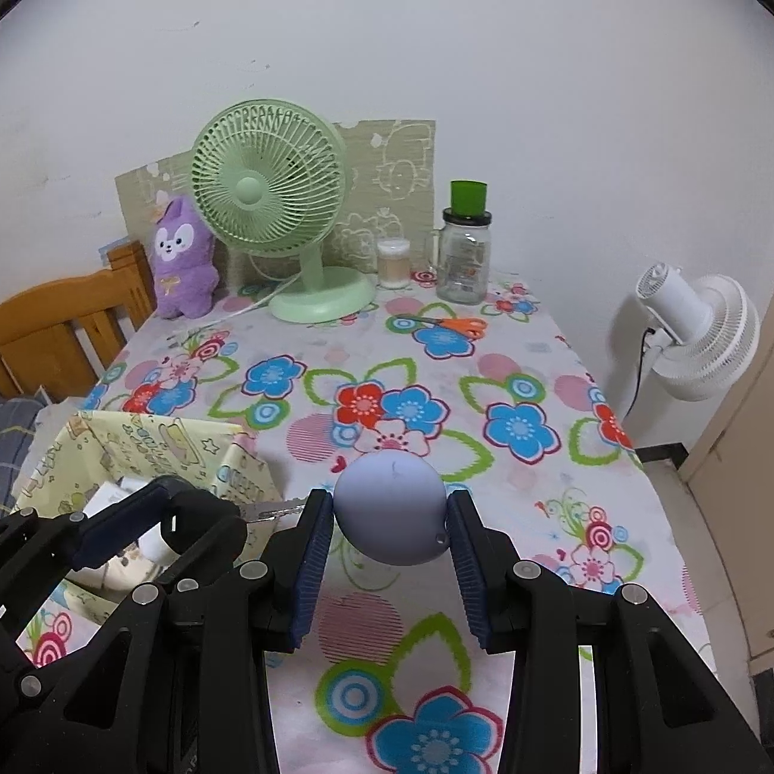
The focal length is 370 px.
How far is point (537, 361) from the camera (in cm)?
43.4
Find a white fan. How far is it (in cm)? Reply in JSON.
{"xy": [684, 310], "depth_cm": 49.7}
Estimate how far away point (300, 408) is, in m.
0.385
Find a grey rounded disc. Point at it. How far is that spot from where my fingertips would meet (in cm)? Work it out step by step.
Where the fingertips would meet: at (392, 508), depth ≈ 12.9 cm
Grey rounded disc: at (390, 498), depth ≈ 11.9 cm
Forward = object depth - fingertip depth = 11.9 - 12.9 = -1.0 cm
Right of the fingertips ≈ -0.1 cm
Down from the fingertips ≈ -0.7 cm
Total distance = √(forward² + right² + down²) = √((-1.0)² + (-0.1)² + (-0.7)²) = 1.2 cm
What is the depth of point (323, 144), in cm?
32.0
